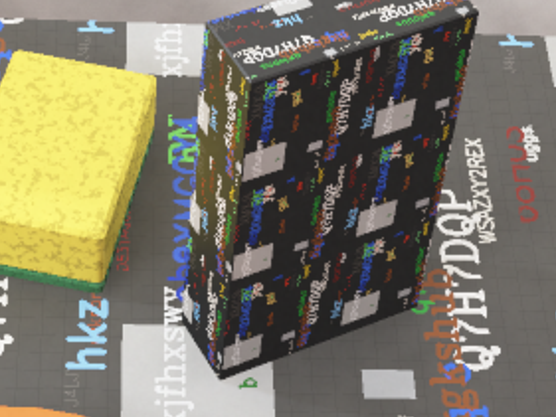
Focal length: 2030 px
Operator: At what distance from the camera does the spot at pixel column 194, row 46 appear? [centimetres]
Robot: 97.3 centimetres
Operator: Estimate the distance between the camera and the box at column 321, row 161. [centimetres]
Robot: 76.4 centimetres
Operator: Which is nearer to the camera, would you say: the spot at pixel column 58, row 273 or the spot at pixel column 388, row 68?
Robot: the spot at pixel column 388, row 68
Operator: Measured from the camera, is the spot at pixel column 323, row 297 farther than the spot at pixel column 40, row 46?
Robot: no
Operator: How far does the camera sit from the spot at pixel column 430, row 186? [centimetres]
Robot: 81.3 centimetres
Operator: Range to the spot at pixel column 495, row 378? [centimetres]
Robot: 85.1 centimetres
